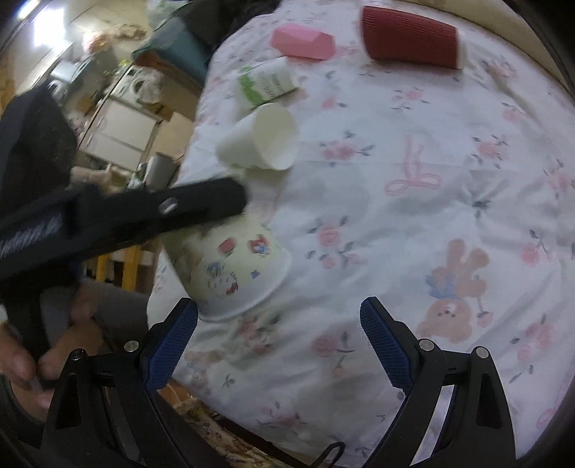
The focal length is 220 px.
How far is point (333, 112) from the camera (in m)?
0.223
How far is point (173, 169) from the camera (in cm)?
142.2
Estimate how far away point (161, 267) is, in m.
0.294
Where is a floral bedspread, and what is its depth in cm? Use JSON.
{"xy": [428, 192], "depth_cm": 15.1}
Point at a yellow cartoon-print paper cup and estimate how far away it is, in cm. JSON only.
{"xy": [230, 264], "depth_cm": 10.1}
